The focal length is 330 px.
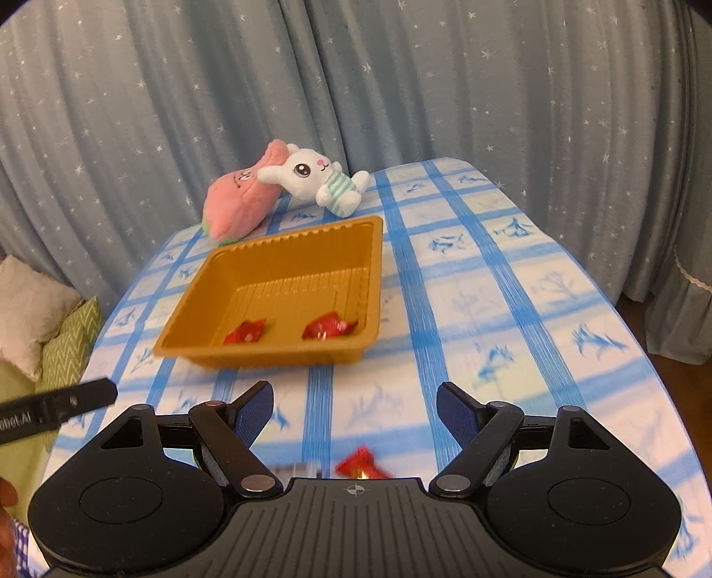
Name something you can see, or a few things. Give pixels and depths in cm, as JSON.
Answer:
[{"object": "pink plush", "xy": [242, 198], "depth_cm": 58.3}, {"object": "golden plastic tray", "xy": [187, 329], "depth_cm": 39.7}, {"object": "table", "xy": [511, 311], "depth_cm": 34.3}, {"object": "white bunny plush", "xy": [318, 176], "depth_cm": 55.0}]

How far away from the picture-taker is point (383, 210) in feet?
1.94

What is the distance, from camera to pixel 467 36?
57.2 cm

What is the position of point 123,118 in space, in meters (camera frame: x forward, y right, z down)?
(0.628, -0.631, -0.515)

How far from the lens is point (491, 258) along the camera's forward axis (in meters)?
0.42

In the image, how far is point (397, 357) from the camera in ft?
1.12

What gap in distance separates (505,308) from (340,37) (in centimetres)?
69.1

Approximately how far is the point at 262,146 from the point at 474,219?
629 mm

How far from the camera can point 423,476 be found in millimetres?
240

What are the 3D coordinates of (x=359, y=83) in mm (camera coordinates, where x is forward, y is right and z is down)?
(646, 9, -519)

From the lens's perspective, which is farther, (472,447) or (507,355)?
(507,355)

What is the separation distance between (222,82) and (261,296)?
62.8 centimetres

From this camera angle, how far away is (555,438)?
67mm

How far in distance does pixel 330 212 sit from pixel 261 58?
40.2cm

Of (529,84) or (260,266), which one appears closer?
(260,266)

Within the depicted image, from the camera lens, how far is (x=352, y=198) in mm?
552

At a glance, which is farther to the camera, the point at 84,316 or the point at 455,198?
the point at 84,316

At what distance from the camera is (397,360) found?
0.34m
